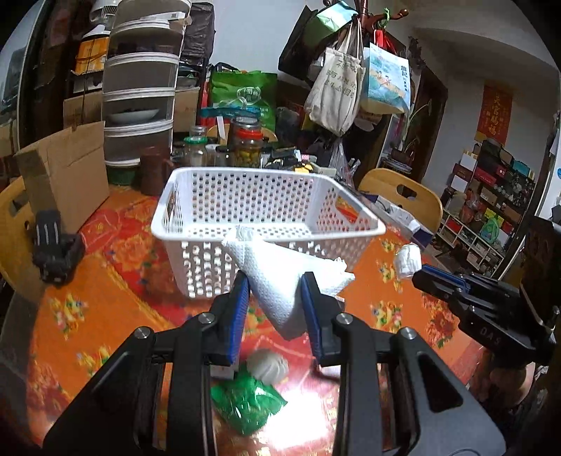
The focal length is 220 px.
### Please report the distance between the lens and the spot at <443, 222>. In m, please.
2.230 metres.

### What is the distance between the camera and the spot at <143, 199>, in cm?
47.1 centimetres.

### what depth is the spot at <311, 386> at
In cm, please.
19.9 centimetres.

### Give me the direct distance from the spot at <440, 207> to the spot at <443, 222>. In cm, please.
227.4 centimetres.

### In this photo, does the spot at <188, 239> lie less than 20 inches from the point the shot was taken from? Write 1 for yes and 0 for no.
1

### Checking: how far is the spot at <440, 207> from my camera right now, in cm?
63.8 centimetres.

